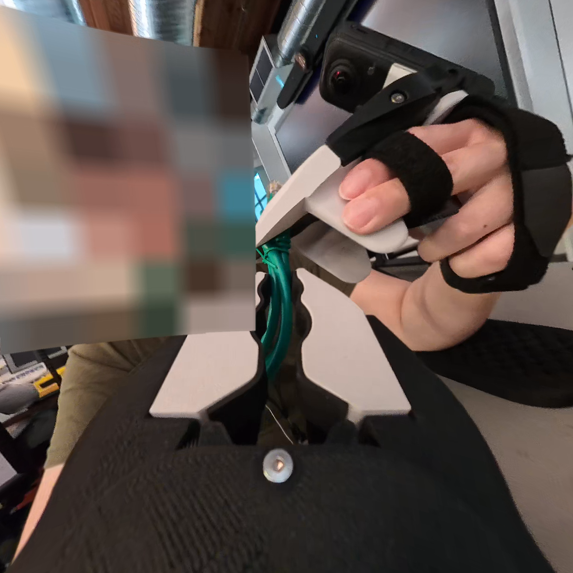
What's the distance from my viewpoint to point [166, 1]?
182 cm
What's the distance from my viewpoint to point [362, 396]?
7 cm
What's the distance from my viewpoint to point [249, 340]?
8 cm
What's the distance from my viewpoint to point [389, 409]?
6 cm
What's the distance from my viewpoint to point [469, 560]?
4 cm
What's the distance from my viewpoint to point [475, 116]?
13 cm
